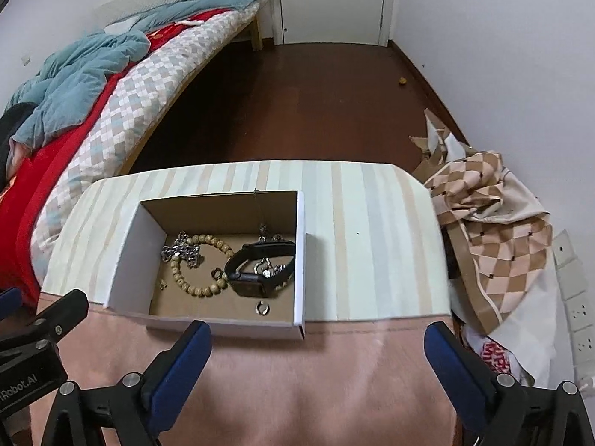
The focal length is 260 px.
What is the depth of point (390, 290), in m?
0.259
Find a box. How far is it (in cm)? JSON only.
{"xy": [232, 218], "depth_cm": 26.3}
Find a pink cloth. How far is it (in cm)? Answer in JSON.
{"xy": [337, 420], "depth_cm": 20.0}
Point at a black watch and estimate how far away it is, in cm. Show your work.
Location: (254, 285)
Endpoints: (259, 242), (259, 297)
Apparent size = 297 − 242 = 55 px
Actual size ≈ 5.5 cm
Depth = focal length × actual size ÷ apparent size = 260 × 5.5 ÷ 55 = 26.0 cm
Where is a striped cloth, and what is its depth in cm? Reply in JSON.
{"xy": [375, 262], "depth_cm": 27.4}
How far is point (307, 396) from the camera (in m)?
0.212
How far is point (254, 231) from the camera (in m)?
0.285
